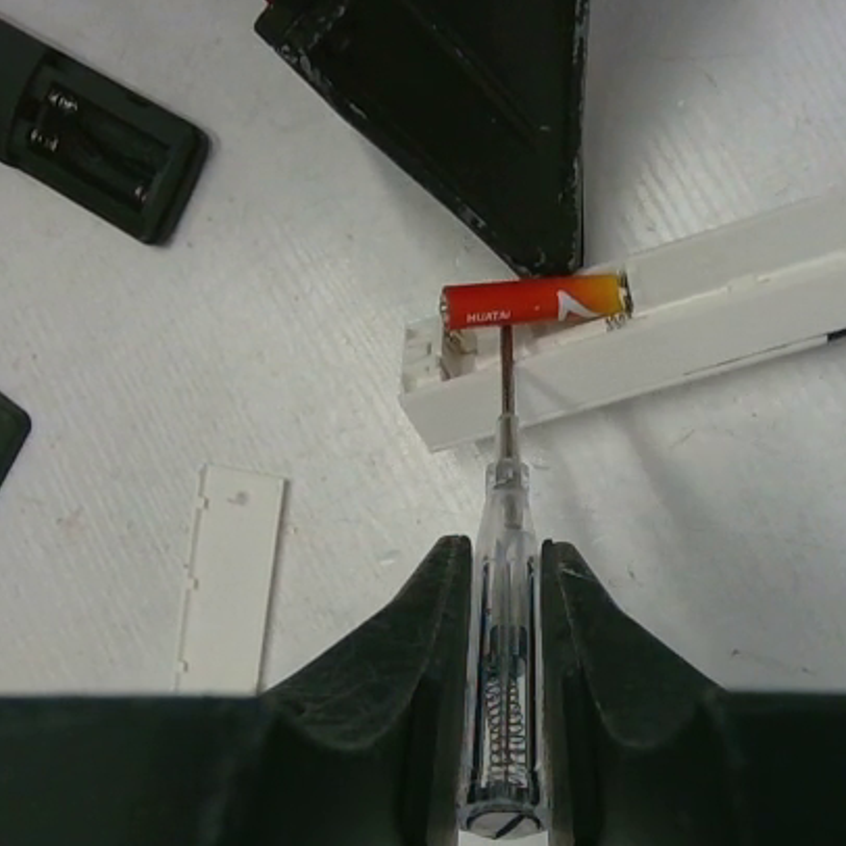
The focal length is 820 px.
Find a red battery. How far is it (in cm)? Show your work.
Location: (578, 296)
Edge pixels: (442, 308), (629, 294)
Size in pixels = √((629 − 442)² + (308 − 294)²) = 188 px
Actual size ≈ 4.3 cm
Depth = focal length × actual size / size in pixels = 820 × 4.3 / 188 = 18.8 cm
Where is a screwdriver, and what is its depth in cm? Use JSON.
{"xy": [499, 801], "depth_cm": 10.7}
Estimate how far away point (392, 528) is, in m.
0.234
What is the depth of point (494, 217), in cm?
18.5
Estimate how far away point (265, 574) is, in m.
0.243
